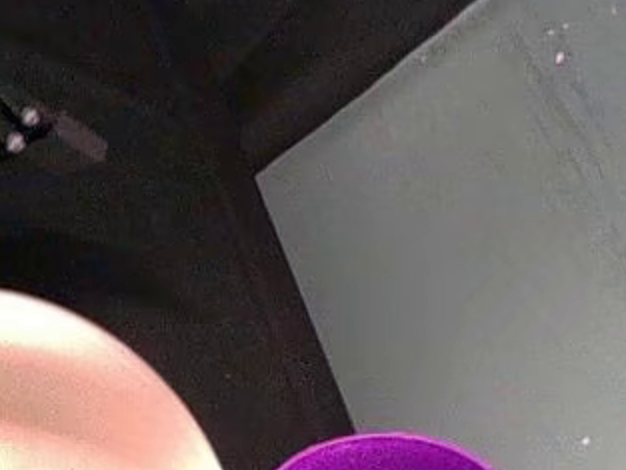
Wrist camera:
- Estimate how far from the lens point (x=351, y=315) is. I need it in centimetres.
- About 82.8 centimetres.
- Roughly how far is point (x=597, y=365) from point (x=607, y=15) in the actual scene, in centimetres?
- About 31.7 centimetres.
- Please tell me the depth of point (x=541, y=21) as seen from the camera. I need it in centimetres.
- About 76.0 centimetres.
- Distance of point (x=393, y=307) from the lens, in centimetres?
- About 80.1 centimetres.
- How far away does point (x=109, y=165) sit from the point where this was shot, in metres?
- About 0.425 metres.
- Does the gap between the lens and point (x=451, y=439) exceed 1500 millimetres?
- No.
